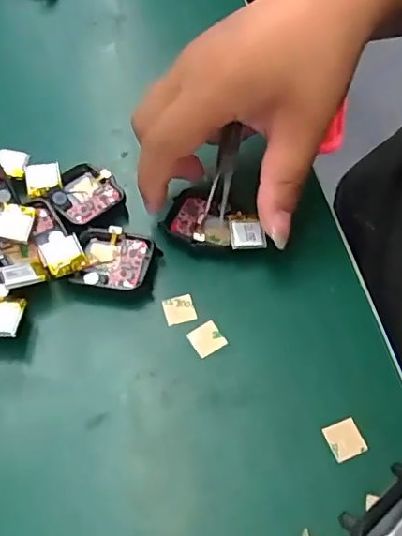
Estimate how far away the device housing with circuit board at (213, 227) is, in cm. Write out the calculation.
Opposite edges: (173, 198), (264, 248)
Actual span ≈ 5.9 cm
Apparent span = √((264 - 173)² + (248 - 198)²) = 104 px
Focal length ≈ 560 px
Distance = focal length × actual span / apparent span = 560 × 5.9 / 104 = 31.8 cm
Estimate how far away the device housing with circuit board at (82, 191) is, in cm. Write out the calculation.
Opposite edges: (56, 211), (113, 176)
Actual span ≈ 3.9 cm
Apparent span = √((113 - 56)² + (211 - 176)²) = 67 px
Distance = focal length × actual span / apparent span = 560 × 3.9 / 67 = 32.6 cm
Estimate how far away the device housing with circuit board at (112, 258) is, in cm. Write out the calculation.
Opposite edges: (79, 237), (155, 253)
Actual span ≈ 4.2 cm
Apparent span = √((155 - 79)² + (253 - 237)²) = 78 px
Distance = focal length × actual span / apparent span = 560 × 4.2 / 78 = 30.2 cm
